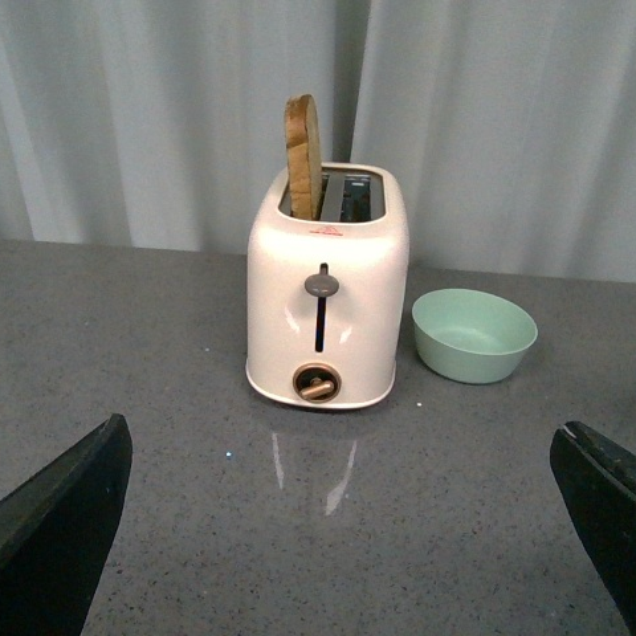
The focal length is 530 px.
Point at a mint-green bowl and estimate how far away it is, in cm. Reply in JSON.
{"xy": [473, 335], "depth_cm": 57.3}
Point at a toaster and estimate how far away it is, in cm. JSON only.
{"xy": [327, 297], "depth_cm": 38.6}
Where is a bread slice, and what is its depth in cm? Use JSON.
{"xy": [304, 157], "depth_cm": 41.5}
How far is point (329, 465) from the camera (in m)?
0.411
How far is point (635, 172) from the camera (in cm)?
62.8
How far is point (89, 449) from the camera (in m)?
0.086
